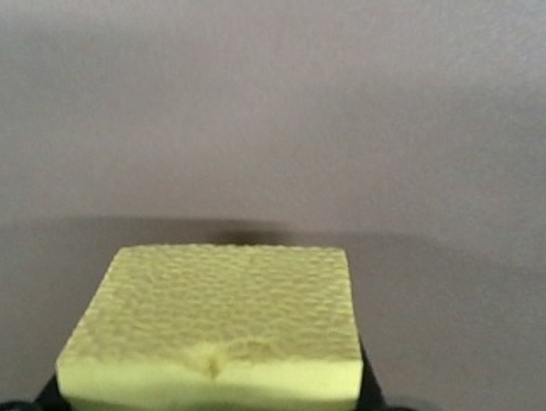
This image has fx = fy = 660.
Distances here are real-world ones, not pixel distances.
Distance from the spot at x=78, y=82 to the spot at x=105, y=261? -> 5.8 centimeters
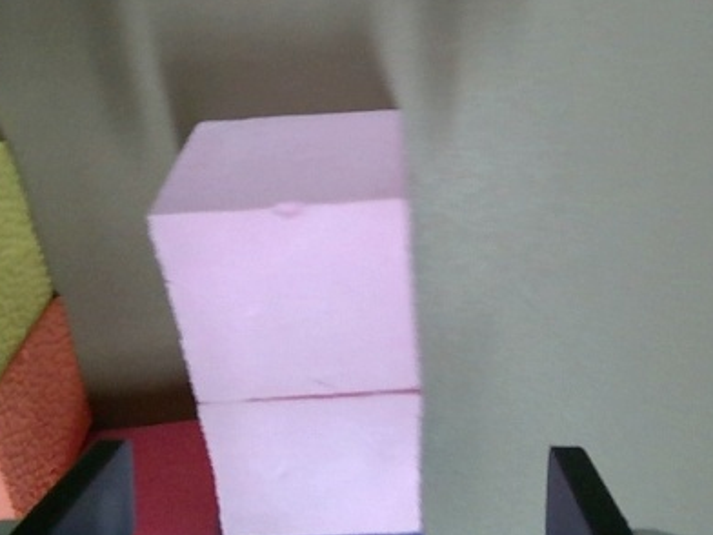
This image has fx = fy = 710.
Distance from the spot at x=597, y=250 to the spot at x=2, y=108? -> 19.4 centimeters
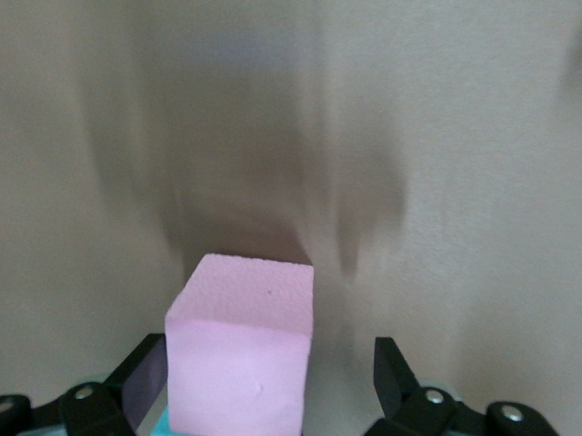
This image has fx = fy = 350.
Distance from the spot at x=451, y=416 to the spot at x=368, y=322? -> 9.7 centimeters
